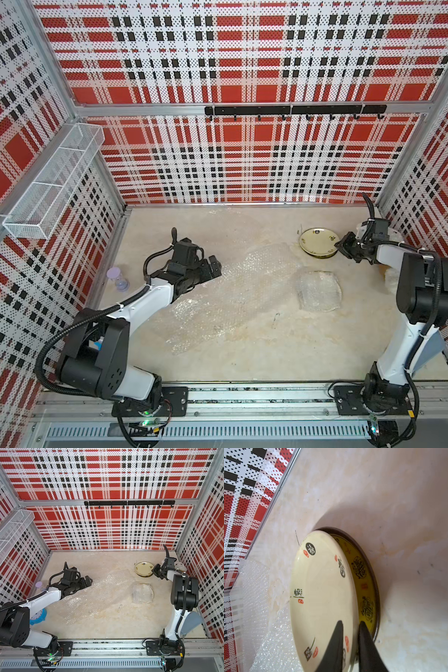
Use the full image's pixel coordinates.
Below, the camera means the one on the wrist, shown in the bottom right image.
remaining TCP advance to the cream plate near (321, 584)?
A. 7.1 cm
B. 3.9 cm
A
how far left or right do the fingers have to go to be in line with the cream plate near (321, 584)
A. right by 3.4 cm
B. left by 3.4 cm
B
